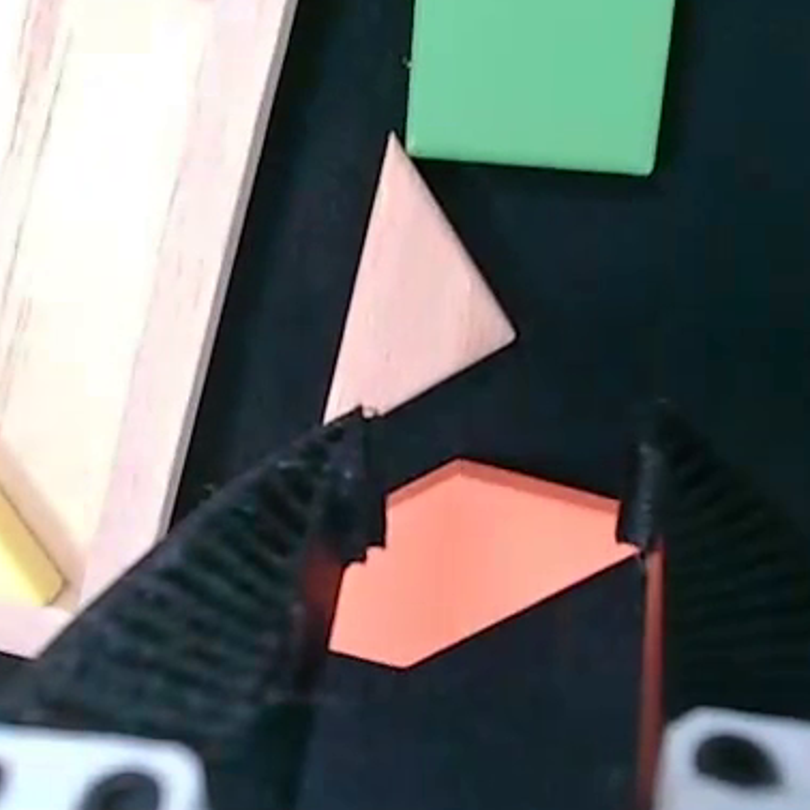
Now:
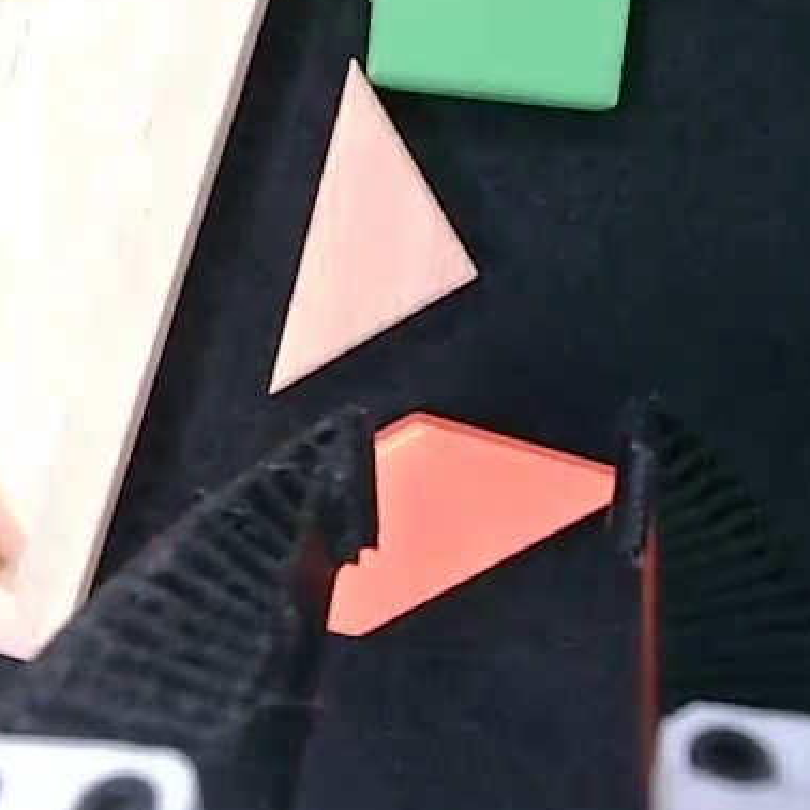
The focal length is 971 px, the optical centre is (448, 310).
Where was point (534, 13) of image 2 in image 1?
[570, 83]
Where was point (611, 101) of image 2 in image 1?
[647, 167]
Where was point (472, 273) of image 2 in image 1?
[511, 333]
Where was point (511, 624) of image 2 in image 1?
[550, 655]
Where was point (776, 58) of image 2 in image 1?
out of view
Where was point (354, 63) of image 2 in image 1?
[393, 136]
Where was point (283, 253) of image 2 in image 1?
[328, 313]
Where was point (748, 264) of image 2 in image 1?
[787, 316]
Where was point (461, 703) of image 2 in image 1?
[504, 727]
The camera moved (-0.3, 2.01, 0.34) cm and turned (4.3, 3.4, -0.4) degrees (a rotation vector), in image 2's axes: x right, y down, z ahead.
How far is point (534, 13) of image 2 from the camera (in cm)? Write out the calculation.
Match in image 1: (570, 83)
Lens distortion: small
With the camera's turn undone = (570, 83) rotated by (-4.3, -3.4, 0.4) degrees = (512, 160)
Shift in y = 160 − 13 = 147 px
Pixels from centre = 160 − 310 = -150 px
Depth = (focal length × move down − pixels from centre × move ahead) / shift = (971 × 2.01 − (-150) × 0.34) / 147 = (1951.71 − (-51)) / 147 = 2002.71 / 147 = 13.6 cm
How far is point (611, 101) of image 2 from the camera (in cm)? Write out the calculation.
Match in image 1: (647, 167)
Lens distortion: small
With the camera's turn undone = (647, 167) rotated by (-4.3, -3.4, 0.4) degrees = (587, 243)
Shift in y = 243 − 101 = 142 px
Pixels from centre = 243 − 310 = -67 px
Depth = (focal length × move down − pixels from centre × move ahead) / shift = (971 × 2.01 − (-67) × 0.34) / 142 = (1951.71 − (-22.78)) / 142 = 1974.49 / 142 = 13.9 cm
